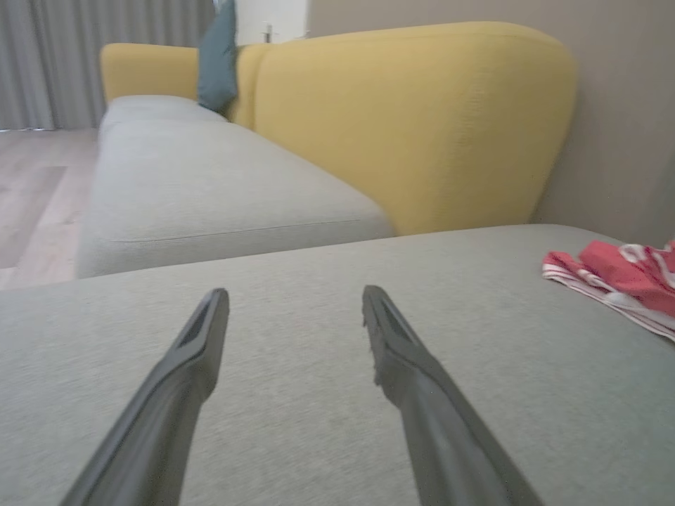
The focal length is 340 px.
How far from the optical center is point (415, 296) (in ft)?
1.09

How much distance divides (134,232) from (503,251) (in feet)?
1.68

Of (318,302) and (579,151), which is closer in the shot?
(318,302)

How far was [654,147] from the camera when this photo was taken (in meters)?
0.65

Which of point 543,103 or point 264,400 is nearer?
point 264,400

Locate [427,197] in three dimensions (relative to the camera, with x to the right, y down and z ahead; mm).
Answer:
(170, -105, 693)

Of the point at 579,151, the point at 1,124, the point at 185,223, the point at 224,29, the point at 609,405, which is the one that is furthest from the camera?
the point at 1,124

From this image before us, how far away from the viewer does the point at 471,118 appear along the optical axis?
2.021 feet

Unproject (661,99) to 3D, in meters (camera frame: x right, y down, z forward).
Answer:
(0.551, -0.261, 0.633)

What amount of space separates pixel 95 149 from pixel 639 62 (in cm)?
273.0

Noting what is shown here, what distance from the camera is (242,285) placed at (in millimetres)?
321

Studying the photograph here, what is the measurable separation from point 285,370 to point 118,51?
2.79 m

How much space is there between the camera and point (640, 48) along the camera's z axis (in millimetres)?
645

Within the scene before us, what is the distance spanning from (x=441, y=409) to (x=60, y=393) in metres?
0.23

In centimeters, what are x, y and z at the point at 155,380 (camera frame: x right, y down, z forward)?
(-3.8, 2.7, 6.6)

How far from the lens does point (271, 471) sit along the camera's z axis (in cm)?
16.7

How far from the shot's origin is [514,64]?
60.1cm

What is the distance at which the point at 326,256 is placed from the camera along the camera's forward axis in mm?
402

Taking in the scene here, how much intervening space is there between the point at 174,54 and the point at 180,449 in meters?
2.83

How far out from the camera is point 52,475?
0.471ft

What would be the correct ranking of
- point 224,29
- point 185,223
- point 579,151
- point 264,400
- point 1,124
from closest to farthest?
point 264,400 < point 185,223 < point 579,151 < point 224,29 < point 1,124

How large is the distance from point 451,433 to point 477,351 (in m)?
0.23

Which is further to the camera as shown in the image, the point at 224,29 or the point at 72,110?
the point at 72,110
